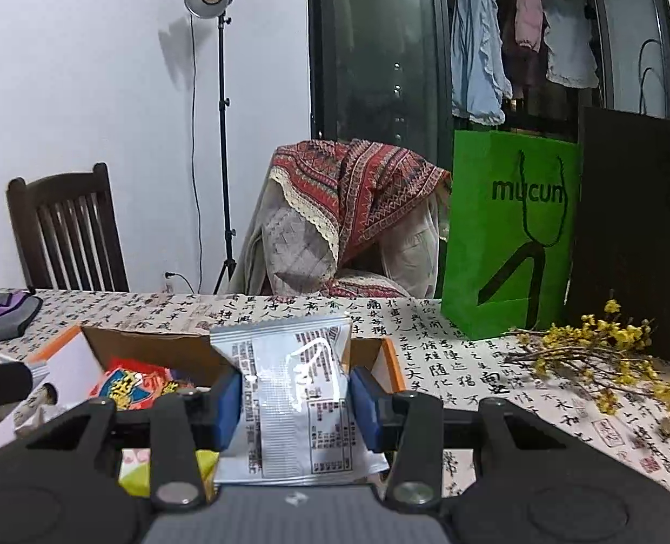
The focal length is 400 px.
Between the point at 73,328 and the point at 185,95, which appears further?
the point at 185,95

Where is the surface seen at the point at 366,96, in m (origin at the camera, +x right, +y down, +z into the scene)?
(0.168, -0.873, 1.877)

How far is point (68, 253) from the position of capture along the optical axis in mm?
898

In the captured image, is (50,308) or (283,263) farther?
(283,263)

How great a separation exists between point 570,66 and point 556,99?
13.34 inches

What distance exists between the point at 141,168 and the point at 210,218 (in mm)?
452

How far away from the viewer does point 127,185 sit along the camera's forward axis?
127.4 cm

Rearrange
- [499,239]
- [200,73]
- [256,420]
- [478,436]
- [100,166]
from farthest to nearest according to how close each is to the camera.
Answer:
1. [200,73]
2. [100,166]
3. [499,239]
4. [256,420]
5. [478,436]

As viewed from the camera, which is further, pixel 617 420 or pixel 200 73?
pixel 200 73

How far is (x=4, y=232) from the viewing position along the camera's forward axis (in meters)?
0.681

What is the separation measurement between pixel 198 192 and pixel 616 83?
2.358 m

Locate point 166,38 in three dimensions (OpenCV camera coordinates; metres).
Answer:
(-0.715, -1.042, 1.441)

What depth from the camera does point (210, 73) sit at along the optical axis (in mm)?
1552

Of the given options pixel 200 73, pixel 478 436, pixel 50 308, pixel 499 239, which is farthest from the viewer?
pixel 200 73

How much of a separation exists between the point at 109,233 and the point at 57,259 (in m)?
0.250

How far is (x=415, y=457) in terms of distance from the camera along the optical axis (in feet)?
0.224

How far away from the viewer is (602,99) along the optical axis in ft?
7.628

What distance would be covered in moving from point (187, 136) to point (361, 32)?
3.331ft

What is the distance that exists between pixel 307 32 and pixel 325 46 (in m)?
0.117

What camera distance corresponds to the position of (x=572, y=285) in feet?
1.680

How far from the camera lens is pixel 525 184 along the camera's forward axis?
46.1cm

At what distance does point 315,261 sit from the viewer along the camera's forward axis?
41.97 inches

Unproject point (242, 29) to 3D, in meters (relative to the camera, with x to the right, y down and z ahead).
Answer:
(-0.394, -1.112, 1.560)
